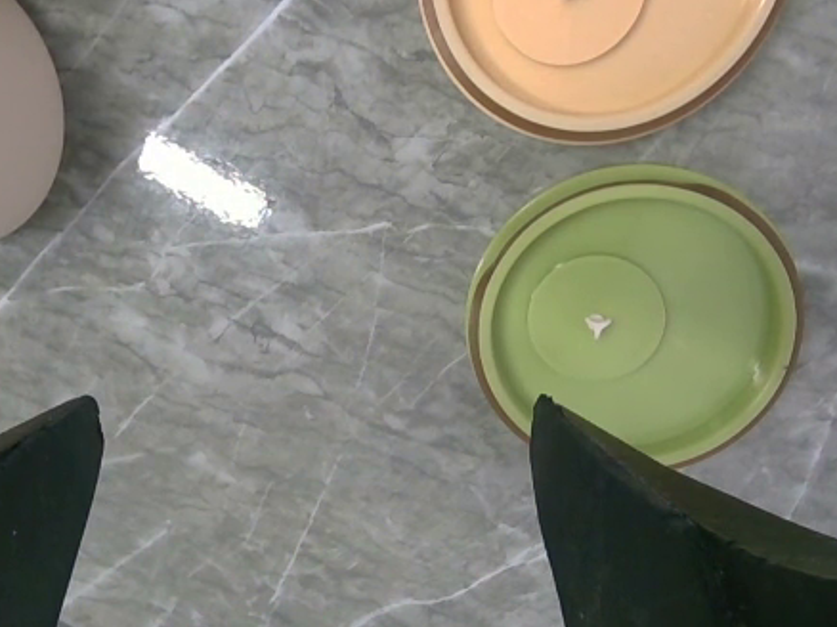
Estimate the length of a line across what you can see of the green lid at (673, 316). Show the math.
Real size ~ 11.0 cm
Edge pixels: (476, 275), (798, 342)
Size in pixels = sqrt((798 - 476)**2 + (342 - 275)**2) = 329 px
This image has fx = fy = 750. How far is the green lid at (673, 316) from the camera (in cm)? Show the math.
Distance from the camera = focal length * real size / size in pixels = 750 * 11.0 / 329 = 25.1 cm
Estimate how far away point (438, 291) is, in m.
0.287
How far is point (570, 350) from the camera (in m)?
0.270
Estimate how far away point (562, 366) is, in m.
0.273
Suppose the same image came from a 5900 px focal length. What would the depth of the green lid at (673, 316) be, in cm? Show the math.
Distance from the camera = focal length * real size / size in pixels = 5900 * 11.0 / 329 = 197.3 cm
